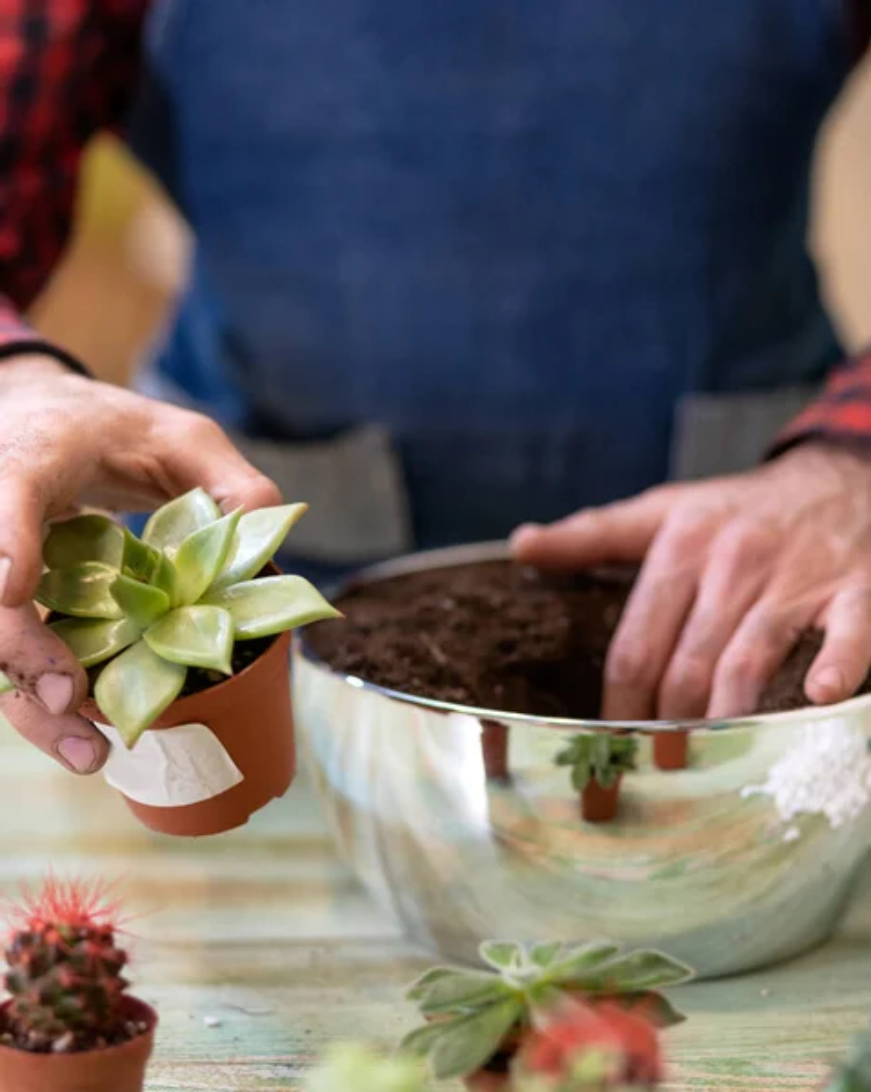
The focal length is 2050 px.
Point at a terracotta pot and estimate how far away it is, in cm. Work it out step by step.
Position in the image: (244, 741)
Edges: (180, 834), (290, 636)
Span in the image = √((290 − 180)² + (834 − 636)²) = 227 px
Real span ≈ 7.1 cm
Distance = focal length × real span ÷ span in the image = 2050 × 7.1 ÷ 227 = 64.1 cm
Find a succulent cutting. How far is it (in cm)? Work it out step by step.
Position in the image: (526, 992)
Edges: (402, 1043), (682, 963)
Span in the image = √((682 − 402)² + (1043 − 963)²) = 291 px
Real span ≈ 8.1 cm
Distance = focal length × real span ÷ span in the image = 2050 × 8.1 ÷ 291 = 57.1 cm
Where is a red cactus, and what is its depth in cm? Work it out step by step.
Position in the image: (590, 1051)
Edges: (517, 1058), (659, 1047)
Span in the image = √((659 − 517)² + (1058 − 1047)²) = 142 px
Real span ≈ 3.6 cm
Distance = focal length × real span ÷ span in the image = 2050 × 3.6 ÷ 142 = 52.0 cm
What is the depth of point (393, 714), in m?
0.695
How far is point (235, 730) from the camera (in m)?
0.632
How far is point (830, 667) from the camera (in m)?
0.700
